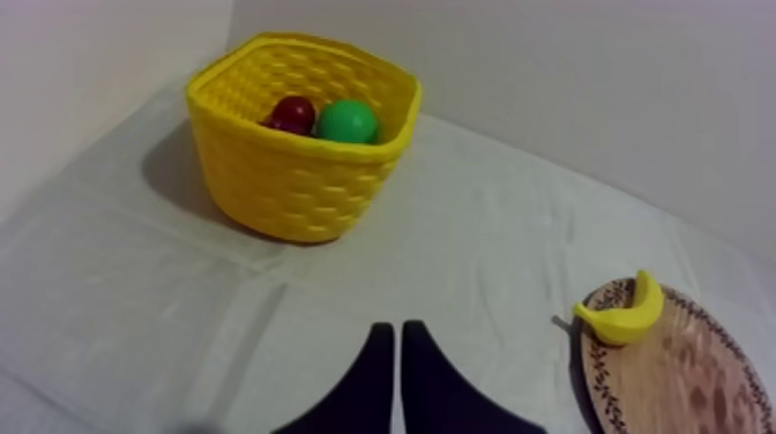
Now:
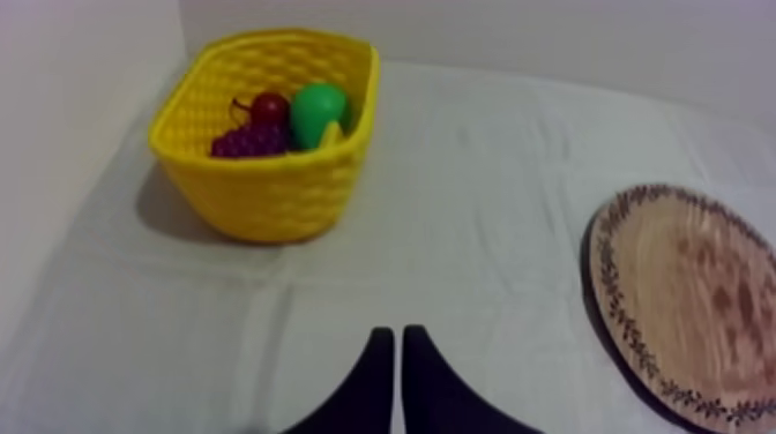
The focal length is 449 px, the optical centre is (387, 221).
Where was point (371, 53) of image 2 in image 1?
[415, 85]
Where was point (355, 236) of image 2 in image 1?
[355, 255]
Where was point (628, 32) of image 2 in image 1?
[648, 140]
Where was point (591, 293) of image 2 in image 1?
[579, 365]
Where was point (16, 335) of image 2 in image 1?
out of view
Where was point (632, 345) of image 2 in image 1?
[612, 421]
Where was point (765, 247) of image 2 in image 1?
[742, 359]
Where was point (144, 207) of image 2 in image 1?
[151, 168]
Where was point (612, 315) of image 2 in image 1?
[597, 389]
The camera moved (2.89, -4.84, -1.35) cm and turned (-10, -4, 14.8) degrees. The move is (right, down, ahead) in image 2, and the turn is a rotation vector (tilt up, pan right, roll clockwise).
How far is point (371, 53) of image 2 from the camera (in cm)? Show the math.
Match in image 1: (415, 85)
Lens distortion: too large to triangulate
Depth ≈ 41.0 cm
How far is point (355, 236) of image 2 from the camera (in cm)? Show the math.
Match in image 1: (355, 255)
Lens distortion: small
With the camera's turn undone = (355, 255) rotated by (10, 4, -14.8) degrees = (386, 180)
Parallax in y = 180 - 236 = -56 px
Pixels from centre = 180 - 221 = -41 px
Depth = (focal length * move down - pixels from centre * move ahead) / parallax = (449 * (-4.84) - (-41) * (-1.35)) / (-56) = (-2173.16 - 55.35) / (-56) = -2228.51 / (-56) = 39.8 cm
